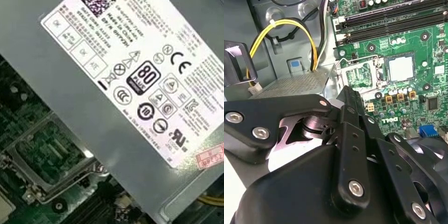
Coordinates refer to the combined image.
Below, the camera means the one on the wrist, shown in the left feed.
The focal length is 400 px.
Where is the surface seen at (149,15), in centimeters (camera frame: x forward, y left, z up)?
(14.9, -1.4, 3.7)

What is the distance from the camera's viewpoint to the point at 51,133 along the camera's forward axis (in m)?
0.293

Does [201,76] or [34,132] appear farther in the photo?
[34,132]

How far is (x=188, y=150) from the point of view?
0.528 ft

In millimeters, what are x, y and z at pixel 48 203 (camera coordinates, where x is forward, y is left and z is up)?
(302, 48, -68)

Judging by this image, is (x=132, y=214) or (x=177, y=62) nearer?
(x=177, y=62)

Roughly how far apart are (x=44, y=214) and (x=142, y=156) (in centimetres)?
16.9

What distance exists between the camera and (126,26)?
0.148 meters

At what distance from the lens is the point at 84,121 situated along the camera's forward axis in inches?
5.97

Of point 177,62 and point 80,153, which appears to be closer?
point 177,62

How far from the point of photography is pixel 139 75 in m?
0.152

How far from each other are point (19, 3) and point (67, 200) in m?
0.196

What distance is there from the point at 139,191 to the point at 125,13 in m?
0.070

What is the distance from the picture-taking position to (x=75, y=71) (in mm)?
148

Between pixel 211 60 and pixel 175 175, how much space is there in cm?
4.8

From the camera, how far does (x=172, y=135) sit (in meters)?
0.159

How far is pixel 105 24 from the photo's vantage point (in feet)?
0.480
